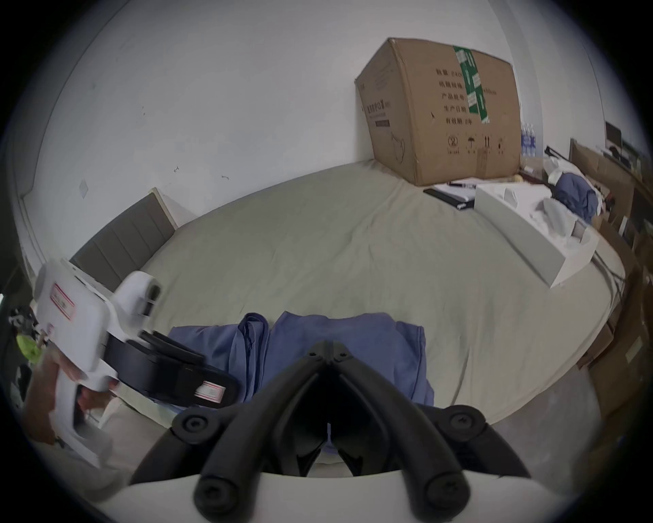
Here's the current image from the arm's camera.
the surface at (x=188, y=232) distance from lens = 36.7 inches
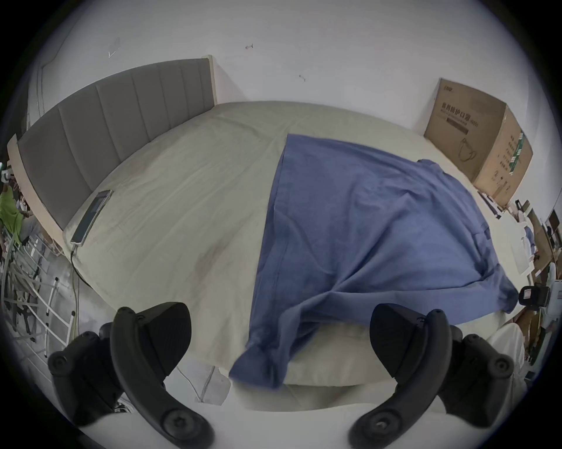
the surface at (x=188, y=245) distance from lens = 7.7 inches
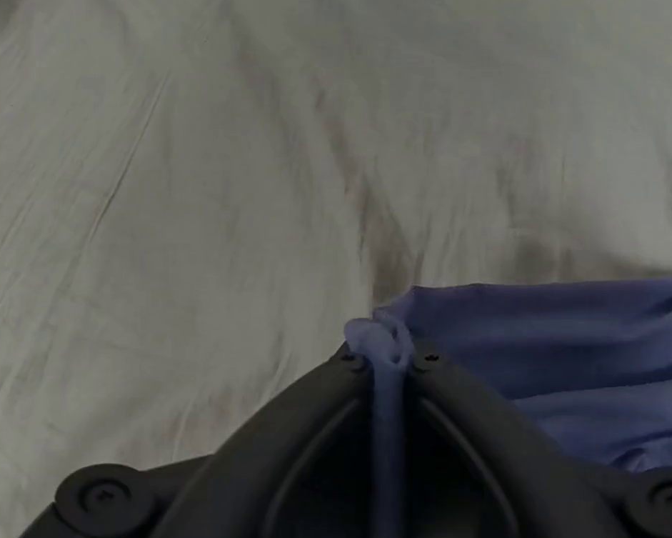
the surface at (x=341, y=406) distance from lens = 3.3 inches
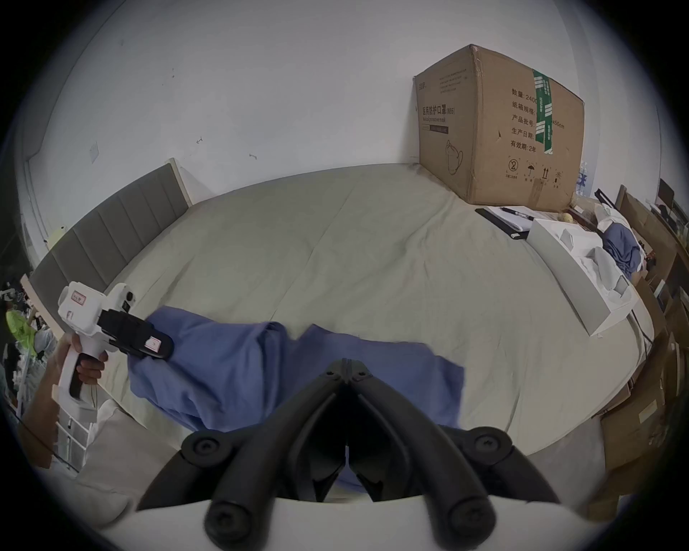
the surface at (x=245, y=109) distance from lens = 31.0 inches
